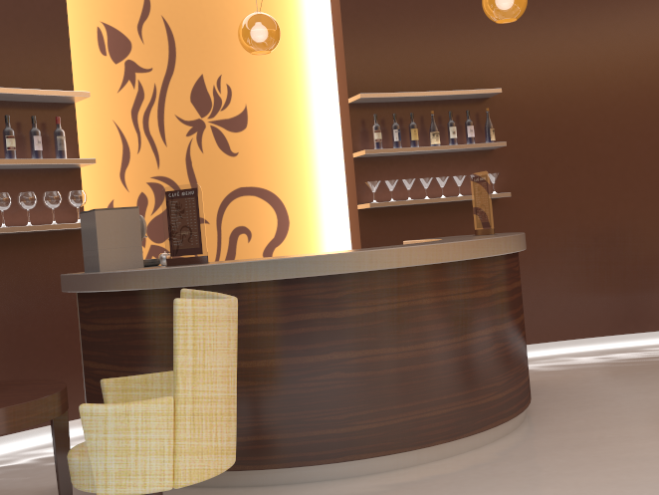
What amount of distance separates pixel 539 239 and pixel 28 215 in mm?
4187

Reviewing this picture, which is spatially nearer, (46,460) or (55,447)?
(55,447)

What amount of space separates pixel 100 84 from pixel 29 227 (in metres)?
1.79

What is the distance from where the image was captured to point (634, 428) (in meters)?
4.78

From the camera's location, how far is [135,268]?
482 centimetres

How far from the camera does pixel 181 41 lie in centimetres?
729

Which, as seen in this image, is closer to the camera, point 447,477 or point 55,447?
point 55,447

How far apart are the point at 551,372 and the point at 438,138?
2.08 meters

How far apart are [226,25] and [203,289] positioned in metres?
3.79

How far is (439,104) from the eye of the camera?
7406 mm

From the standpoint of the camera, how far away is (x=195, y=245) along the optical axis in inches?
180

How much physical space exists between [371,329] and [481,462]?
0.86 metres

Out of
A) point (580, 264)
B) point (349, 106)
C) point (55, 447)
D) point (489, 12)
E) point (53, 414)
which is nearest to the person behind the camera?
point (53, 414)

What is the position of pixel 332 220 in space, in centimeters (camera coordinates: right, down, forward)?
(3, -24, 792)

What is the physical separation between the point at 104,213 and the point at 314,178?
3253 mm

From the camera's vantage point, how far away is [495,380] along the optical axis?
4.76m

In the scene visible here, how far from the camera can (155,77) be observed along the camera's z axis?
23.5 ft

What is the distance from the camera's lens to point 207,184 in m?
7.36

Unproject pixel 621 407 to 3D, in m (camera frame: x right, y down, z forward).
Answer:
(1.76, 0.96, 5.31)

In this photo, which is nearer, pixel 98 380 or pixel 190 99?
pixel 98 380

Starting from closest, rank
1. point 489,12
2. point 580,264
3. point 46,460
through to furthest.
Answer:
point 46,460 → point 489,12 → point 580,264

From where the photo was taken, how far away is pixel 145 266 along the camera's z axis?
4960 mm

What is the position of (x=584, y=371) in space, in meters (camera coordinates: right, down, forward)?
(1.91, 0.93, 6.60)
